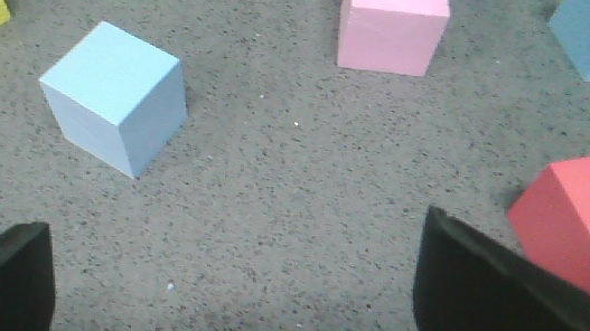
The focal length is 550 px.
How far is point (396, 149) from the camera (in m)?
0.365
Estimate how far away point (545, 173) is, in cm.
29.3
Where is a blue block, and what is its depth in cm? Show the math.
Location: (113, 92)
Edge pixels: (68, 53), (169, 138)
Apparent span = sqrt((169 - 68)^2 + (138 - 53)^2) = 132 px
Real span: about 8.3 cm
Depth = focal length * real span / apparent span = 550 * 8.3 / 132 = 34.6 cm
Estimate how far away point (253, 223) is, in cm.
33.4
